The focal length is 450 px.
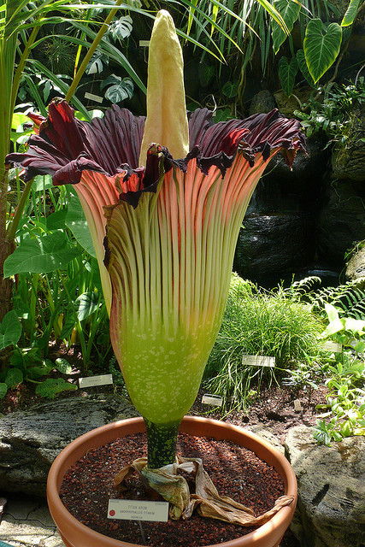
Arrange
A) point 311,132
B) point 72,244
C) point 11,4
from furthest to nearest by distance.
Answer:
point 311,132 → point 72,244 → point 11,4

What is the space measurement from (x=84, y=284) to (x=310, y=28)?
336 centimetres

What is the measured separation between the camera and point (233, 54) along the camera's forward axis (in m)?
5.21

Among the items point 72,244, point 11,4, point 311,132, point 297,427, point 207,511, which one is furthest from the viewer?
point 311,132

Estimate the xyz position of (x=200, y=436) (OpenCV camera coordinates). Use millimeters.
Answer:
(43, 388, 1083)

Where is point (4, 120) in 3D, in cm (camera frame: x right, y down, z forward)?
(-66, -56, 168)

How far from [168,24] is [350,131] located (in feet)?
13.9

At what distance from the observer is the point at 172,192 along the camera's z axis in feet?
2.16

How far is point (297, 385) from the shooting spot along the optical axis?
2297 mm

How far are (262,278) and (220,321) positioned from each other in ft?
13.5

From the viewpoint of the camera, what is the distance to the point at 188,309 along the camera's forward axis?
2.41ft

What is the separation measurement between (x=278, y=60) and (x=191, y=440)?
17.6 ft

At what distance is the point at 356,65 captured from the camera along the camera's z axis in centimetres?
514

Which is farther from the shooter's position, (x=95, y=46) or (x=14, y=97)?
(x=14, y=97)

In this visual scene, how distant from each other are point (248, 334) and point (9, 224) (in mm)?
1296

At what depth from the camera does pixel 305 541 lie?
1.41 metres

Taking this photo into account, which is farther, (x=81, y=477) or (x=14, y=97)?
(x=14, y=97)

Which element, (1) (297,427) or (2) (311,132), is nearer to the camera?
(1) (297,427)

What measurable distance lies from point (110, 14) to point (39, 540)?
1.65 m

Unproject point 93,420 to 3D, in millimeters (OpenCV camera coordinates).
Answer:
(-329, 546, 1683)

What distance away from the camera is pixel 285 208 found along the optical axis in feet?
17.4

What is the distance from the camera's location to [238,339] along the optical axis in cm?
240

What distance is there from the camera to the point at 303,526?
1.41m
